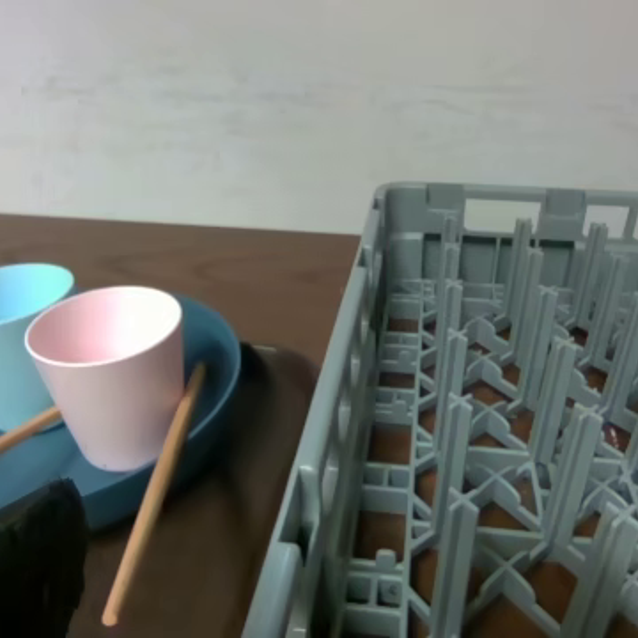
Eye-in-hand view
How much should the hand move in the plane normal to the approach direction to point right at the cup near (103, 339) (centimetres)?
left: 14.6cm and down: 7.7cm
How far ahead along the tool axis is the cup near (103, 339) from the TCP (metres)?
0.219m
